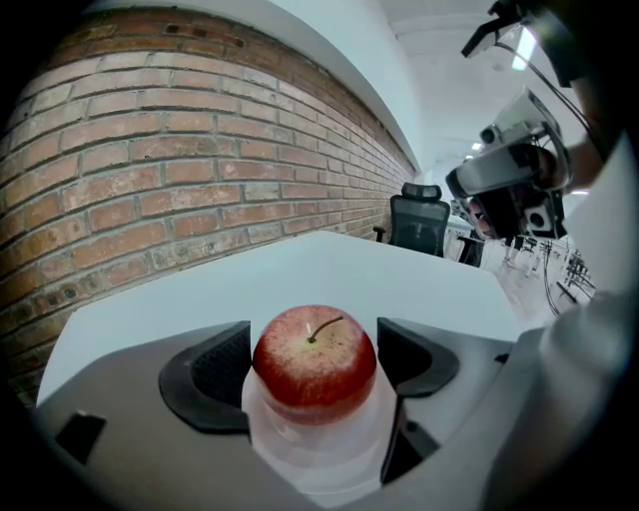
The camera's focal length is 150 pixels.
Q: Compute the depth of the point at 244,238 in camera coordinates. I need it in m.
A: approx. 0.376 m
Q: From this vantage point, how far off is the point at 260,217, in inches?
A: approx. 15.7 in
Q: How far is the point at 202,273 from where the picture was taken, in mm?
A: approx. 267 mm
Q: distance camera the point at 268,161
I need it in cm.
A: approx. 36.9 cm
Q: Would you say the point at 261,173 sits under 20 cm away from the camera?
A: no
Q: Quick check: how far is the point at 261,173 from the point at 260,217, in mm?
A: approx. 121 mm
